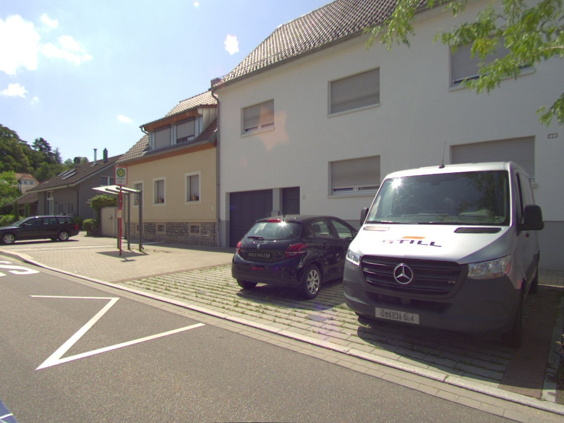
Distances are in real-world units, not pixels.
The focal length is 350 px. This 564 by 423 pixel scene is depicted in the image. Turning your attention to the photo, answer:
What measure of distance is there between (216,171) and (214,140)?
147cm

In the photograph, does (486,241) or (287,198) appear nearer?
(486,241)

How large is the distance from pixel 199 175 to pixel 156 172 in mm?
3924

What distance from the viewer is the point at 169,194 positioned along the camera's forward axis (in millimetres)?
18913

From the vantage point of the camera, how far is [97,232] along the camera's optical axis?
22160mm

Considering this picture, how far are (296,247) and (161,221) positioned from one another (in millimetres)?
15573

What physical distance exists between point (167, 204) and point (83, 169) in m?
20.7

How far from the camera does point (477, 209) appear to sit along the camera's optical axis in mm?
4306

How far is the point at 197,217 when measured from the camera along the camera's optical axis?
694 inches

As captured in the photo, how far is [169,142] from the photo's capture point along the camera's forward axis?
18.0 metres

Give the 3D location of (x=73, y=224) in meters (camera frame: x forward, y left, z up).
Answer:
(20.25, 12.59, -0.72)

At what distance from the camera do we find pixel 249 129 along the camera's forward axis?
15.4 m

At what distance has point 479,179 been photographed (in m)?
5.76

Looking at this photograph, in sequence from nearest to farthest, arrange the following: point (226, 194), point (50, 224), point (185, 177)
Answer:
point (226, 194), point (185, 177), point (50, 224)

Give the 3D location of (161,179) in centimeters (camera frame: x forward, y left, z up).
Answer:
(1978, 698, 181)

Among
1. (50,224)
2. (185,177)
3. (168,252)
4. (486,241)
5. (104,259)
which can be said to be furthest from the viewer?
(50,224)

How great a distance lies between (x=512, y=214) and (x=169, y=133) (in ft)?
60.5

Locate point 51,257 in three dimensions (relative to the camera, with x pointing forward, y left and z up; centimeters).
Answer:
(1036, 713, -137)

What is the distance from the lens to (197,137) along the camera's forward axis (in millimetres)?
16684

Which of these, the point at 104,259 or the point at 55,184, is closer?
the point at 104,259

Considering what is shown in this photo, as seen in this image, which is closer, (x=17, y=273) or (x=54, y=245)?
(x=17, y=273)

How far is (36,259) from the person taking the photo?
10029mm

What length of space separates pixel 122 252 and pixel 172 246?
236 centimetres
